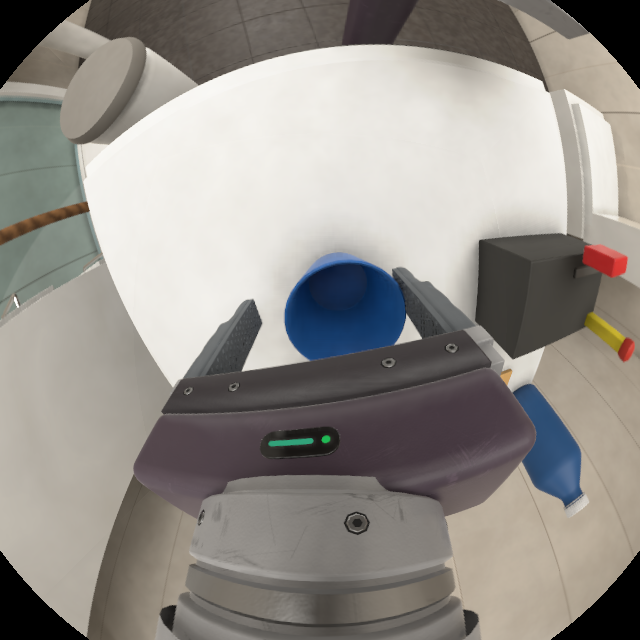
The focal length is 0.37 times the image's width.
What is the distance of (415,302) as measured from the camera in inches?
4.98

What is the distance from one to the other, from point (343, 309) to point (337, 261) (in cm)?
10.0

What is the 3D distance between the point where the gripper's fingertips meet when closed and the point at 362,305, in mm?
54

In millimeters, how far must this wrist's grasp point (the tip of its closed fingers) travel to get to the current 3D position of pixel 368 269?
46

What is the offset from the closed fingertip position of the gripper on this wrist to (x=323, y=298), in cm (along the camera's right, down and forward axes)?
(0.0, -0.3, 4.4)

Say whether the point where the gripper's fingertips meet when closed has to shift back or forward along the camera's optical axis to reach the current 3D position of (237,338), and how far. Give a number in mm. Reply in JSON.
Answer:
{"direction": "back", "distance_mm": 39}

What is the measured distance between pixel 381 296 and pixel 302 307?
66mm

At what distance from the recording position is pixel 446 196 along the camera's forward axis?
181 millimetres

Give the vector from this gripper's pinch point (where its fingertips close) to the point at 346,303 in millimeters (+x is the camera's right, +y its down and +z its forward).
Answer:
(23, 2, 47)

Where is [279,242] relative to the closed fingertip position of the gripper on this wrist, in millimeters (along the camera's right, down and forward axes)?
(-40, -52, 20)

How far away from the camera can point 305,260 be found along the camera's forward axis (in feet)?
0.701

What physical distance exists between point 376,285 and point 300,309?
6.8 centimetres

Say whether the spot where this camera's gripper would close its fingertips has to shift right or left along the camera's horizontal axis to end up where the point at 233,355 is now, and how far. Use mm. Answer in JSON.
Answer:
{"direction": "left", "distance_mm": 55}

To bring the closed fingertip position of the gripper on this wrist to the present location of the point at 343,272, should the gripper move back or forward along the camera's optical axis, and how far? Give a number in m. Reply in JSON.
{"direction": "forward", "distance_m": 0.032}

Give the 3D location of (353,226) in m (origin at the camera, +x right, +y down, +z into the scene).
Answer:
(0.030, -0.083, 0.199)

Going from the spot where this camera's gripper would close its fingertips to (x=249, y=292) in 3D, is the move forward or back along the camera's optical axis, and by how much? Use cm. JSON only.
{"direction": "forward", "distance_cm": 4.3}

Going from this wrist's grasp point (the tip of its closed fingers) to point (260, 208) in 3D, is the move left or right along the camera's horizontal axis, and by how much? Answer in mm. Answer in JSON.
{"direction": "left", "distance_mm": 56}

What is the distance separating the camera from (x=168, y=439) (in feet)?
0.181

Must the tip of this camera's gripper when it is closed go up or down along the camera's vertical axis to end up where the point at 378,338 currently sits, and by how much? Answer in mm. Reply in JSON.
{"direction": "down", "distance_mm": 33}

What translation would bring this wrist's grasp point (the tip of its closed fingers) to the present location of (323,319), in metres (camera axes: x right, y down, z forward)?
(0.000, 0.018, 0.034)
